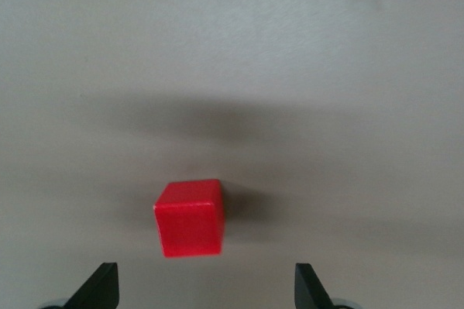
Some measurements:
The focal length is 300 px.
[request] With a tolerance of 1 centimeter, is the gripper pointed at the red block at [189, 218]?
[reply] No
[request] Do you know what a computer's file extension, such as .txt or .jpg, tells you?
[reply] It indicates what type of file it is.
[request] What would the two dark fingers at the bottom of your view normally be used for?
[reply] They are normally used for grasping and holding objects.
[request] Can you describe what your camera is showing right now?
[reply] I can see a small red block on a plain greyish surface, with soft shadows around it and the dark tips of my gripper at the bottom edge.
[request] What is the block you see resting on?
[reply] It is resting on a plain, greyish surface.
